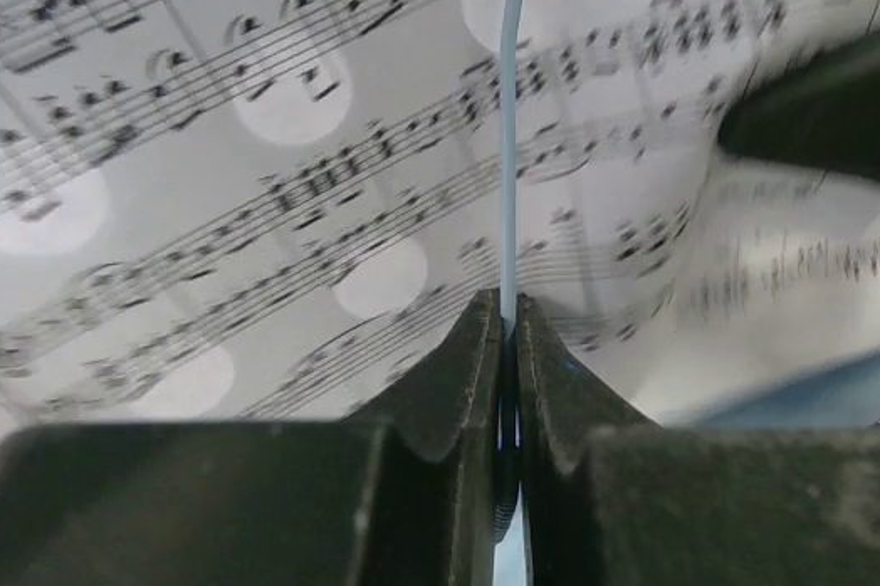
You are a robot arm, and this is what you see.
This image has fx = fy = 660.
What's the z-distance of the white sheet-music pages located at (296,108) from the camera, in centimetres? No need to be exact. Digits only.
11
